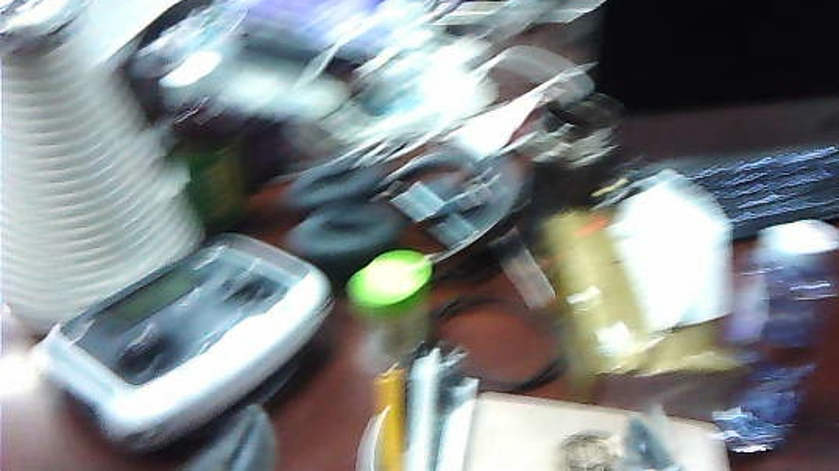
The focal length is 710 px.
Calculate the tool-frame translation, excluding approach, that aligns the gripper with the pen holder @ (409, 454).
Left by 5.0 centimeters; down by 27.0 centimeters.
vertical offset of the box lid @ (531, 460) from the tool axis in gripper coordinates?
Down by 28.3 centimeters.
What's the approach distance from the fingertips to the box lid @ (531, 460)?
19.5 centimeters.
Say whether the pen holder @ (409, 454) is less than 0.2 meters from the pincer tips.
No.
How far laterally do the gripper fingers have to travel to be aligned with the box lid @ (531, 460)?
Right by 1.8 centimeters.
